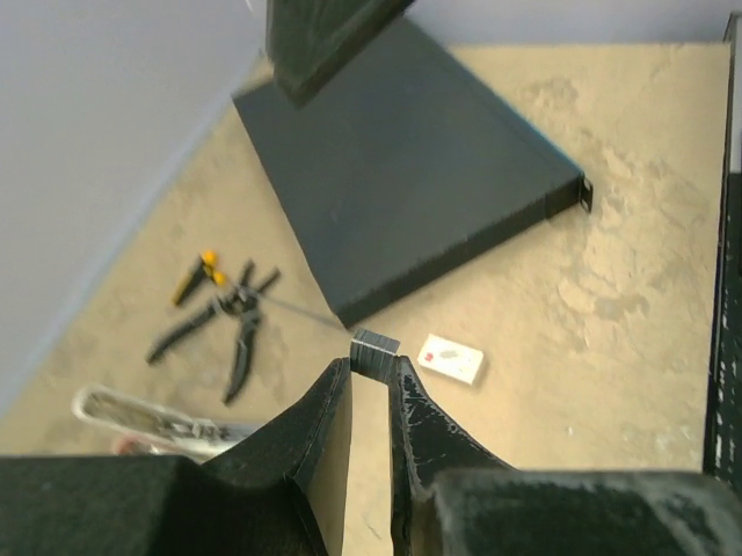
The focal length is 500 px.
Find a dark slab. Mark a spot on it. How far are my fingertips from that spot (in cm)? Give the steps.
Where the fingertips would meet: pixel (372, 367), depth ~ 14.8 cm
Dark slab: pixel (414, 173), depth ~ 55.6 cm
Ahead = object depth - fingertip depth = 55.6 - 14.8 = 40.8 cm
Right of the fingertips ~ 2.5 cm
Down from the fingertips ~ -14.7 cm
Total distance = sqrt(ahead**2 + right**2 + down**2) = sqrt(40.8**2 + 2.5**2 + (-14.7)**2) = 43.4 cm
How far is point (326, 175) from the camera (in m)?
0.590
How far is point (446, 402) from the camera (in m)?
0.452
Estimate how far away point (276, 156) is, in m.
0.634
